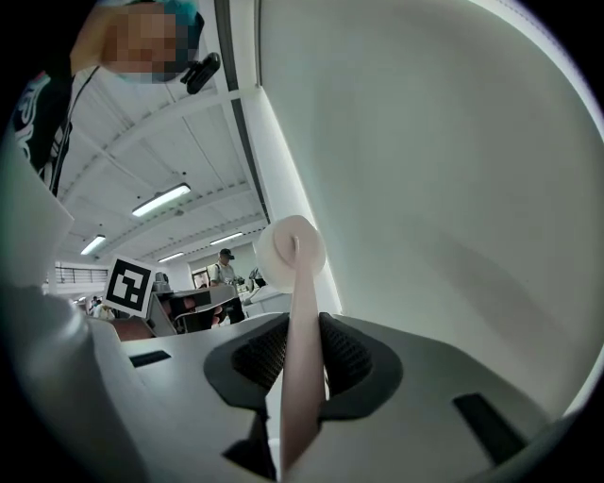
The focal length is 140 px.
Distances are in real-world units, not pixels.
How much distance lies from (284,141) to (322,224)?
610 millimetres

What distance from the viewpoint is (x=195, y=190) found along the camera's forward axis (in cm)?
234.8

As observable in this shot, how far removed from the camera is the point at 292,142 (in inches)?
26.44

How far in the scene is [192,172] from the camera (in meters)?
1.91

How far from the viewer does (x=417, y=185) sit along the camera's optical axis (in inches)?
6.97

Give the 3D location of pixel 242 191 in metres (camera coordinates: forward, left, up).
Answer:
(2.754, 1.279, 1.083)

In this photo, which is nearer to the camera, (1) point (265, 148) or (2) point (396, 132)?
(2) point (396, 132)

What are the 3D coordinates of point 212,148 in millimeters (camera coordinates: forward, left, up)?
(1674, 1333, 1390)

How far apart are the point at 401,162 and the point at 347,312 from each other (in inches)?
25.52

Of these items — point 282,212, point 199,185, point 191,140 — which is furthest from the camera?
point 199,185

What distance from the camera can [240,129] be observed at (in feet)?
4.86

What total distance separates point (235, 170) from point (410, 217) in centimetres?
285.2

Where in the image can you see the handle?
(305, 377)

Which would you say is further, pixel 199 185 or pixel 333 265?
pixel 199 185

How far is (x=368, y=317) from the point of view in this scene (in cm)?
44.6

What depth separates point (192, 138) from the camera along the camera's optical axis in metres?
1.36

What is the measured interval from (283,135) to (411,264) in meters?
0.96

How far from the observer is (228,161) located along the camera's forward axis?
6.779 feet
